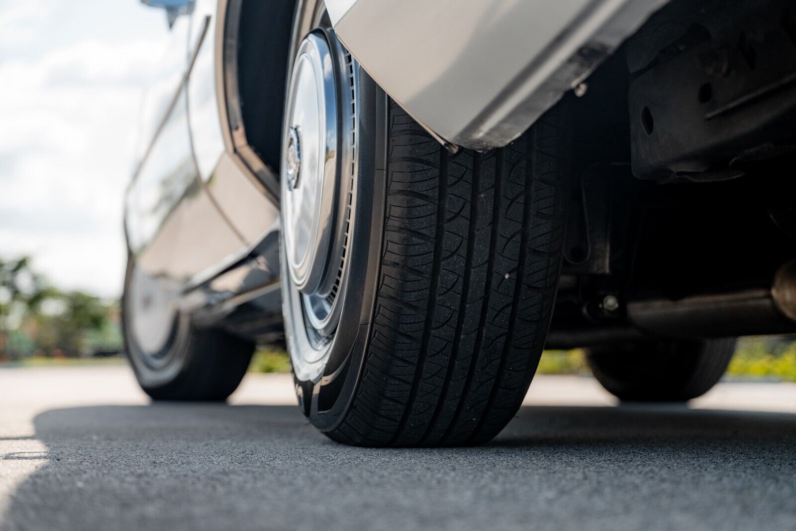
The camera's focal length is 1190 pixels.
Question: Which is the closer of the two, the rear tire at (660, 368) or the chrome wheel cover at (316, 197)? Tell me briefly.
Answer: I'd say the chrome wheel cover.

